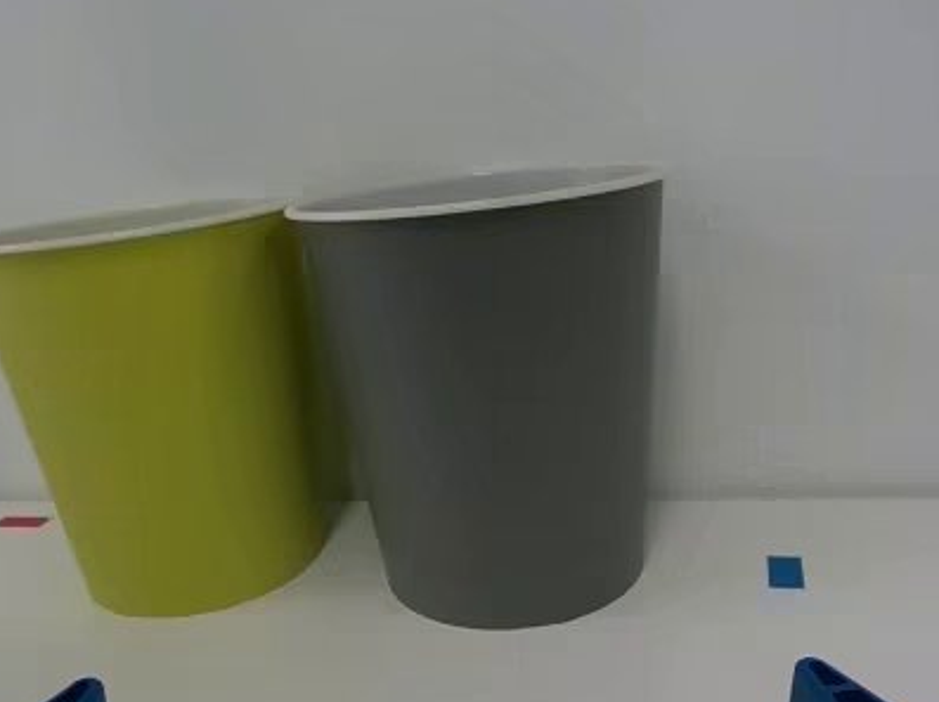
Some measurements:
Planning a pinch grasp: is the light green bin narrower than the 130 millimetres finger gap? Yes or no?
Answer: no
Estimate how far from the lens the light green bin is.
Answer: 502 millimetres
